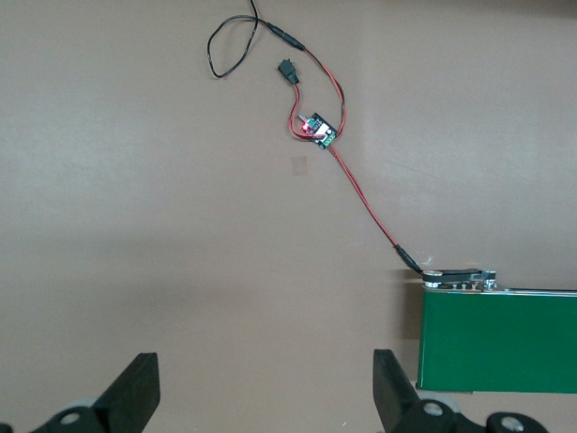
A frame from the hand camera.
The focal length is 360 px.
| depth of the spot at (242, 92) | 22.3 in |
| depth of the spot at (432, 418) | 3.9 in |
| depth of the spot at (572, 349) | 20.6 in |
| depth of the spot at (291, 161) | 22.6 in |
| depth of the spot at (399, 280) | 23.2 in |
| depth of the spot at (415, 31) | 22.1 in |
